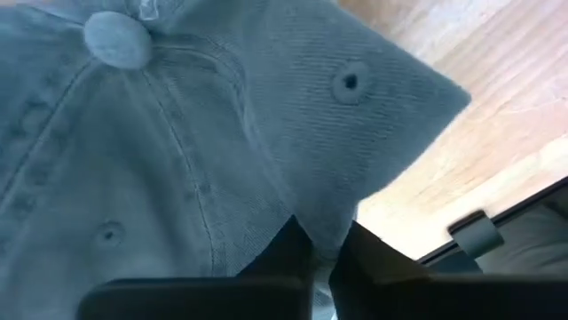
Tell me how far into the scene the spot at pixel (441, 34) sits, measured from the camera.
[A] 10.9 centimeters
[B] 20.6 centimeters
A
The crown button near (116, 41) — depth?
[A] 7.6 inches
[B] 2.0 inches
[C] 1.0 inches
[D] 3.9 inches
D
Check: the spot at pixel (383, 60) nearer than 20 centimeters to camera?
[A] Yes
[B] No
A
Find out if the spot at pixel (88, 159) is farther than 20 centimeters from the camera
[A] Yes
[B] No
B
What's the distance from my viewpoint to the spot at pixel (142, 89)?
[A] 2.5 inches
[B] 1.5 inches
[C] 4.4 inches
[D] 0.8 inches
C
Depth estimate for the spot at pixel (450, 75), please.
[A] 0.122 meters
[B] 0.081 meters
A
